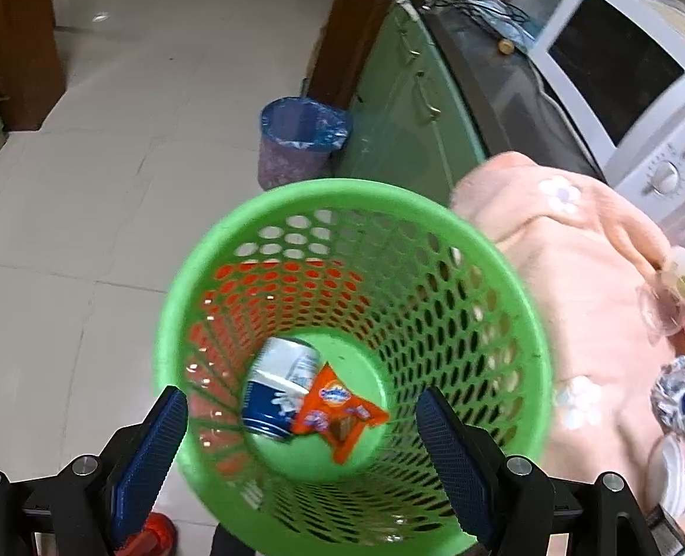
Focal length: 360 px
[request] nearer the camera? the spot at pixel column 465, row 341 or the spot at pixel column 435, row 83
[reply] The spot at pixel column 465, row 341
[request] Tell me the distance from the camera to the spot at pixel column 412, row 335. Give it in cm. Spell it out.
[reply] Thirty-nine centimetres
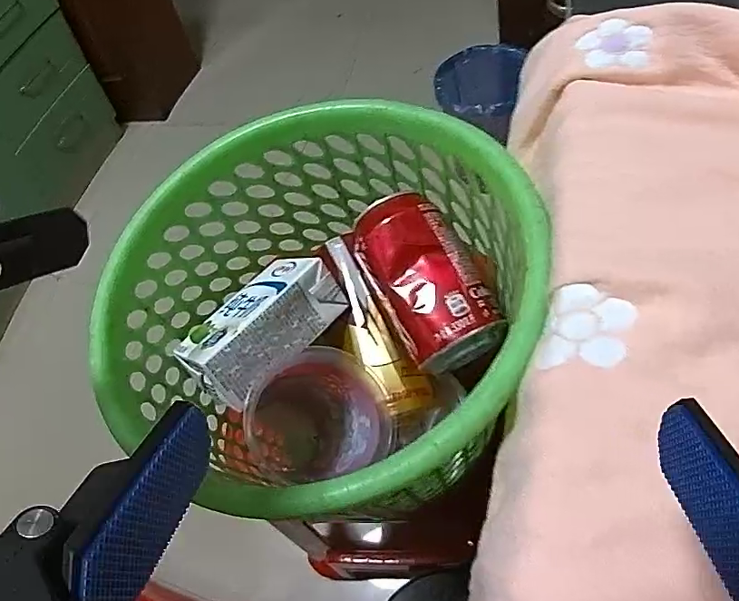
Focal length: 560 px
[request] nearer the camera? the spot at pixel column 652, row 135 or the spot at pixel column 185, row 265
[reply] The spot at pixel column 652, row 135
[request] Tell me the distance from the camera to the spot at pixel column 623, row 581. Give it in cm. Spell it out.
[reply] Sixteen centimetres
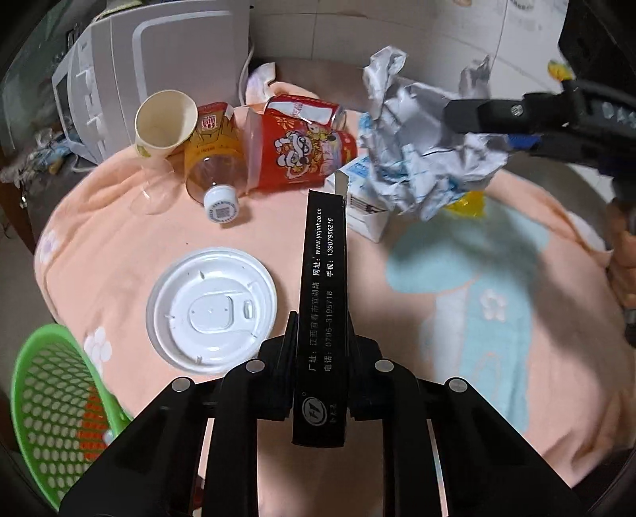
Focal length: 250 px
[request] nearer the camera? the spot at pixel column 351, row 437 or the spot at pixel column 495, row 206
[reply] The spot at pixel column 351, row 437
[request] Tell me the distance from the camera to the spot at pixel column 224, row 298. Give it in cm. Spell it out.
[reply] Seventeen centimetres
